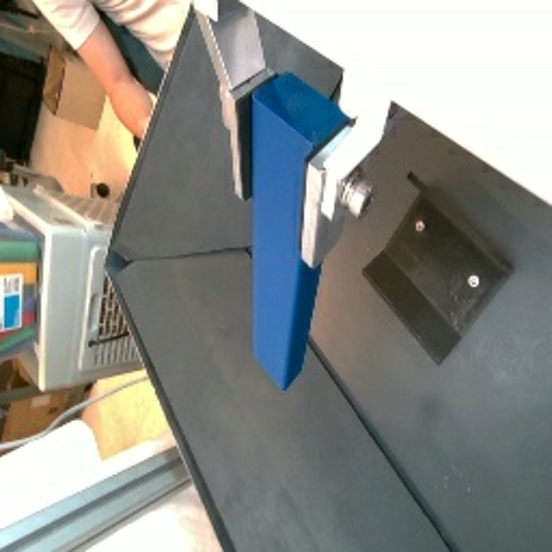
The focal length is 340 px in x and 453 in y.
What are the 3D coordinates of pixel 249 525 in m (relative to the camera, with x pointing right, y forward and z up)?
(-0.025, 0.407, -0.228)

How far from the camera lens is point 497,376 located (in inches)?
14.50

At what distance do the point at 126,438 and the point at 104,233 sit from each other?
5.153 feet

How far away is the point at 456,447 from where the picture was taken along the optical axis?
39.1cm

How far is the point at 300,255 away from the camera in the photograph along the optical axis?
0.143m

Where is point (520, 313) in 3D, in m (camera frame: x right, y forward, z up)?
(0.268, 0.356, -0.030)

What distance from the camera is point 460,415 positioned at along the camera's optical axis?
0.389 m

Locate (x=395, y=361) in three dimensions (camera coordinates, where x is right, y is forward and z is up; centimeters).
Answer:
(16.2, 43.3, -8.3)

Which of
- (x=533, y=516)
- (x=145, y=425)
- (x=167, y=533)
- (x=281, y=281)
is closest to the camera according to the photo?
(x=281, y=281)

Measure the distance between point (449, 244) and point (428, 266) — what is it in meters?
0.030

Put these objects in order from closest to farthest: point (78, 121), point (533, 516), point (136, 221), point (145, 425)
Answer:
point (533, 516) < point (136, 221) < point (145, 425) < point (78, 121)

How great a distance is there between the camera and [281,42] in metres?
0.459

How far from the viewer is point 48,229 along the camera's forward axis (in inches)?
31.04

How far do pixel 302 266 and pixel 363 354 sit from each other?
0.339 m

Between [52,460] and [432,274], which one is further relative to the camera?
[52,460]

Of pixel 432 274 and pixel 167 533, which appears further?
pixel 167 533

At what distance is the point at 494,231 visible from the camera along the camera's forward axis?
370mm

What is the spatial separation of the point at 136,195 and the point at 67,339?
1.617ft

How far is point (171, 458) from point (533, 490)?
440 mm

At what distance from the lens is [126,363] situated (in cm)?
101.9

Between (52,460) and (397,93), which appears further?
(52,460)

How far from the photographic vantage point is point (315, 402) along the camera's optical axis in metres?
0.463

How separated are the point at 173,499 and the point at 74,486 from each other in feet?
0.433
